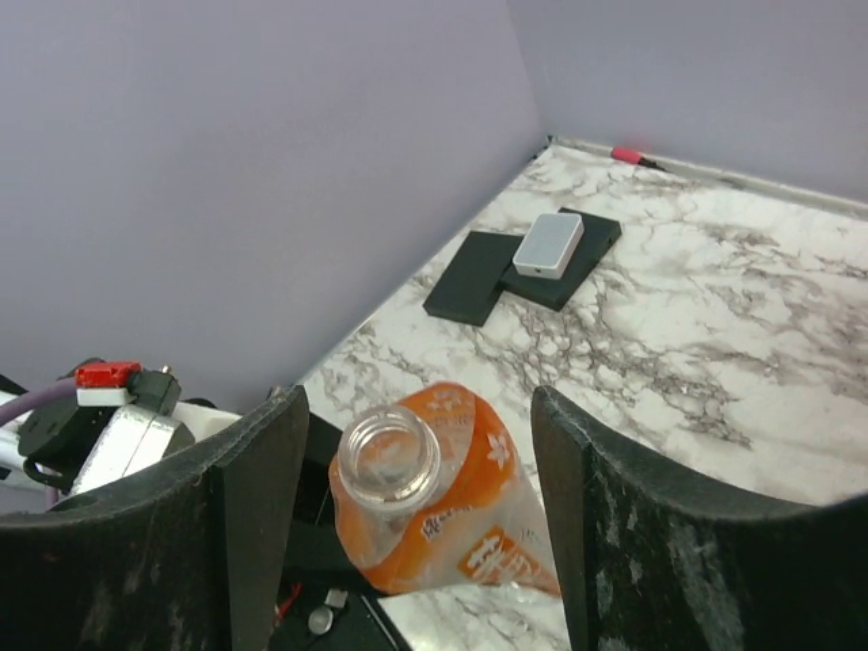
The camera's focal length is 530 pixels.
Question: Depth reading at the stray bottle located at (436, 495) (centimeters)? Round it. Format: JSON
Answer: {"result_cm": 17}

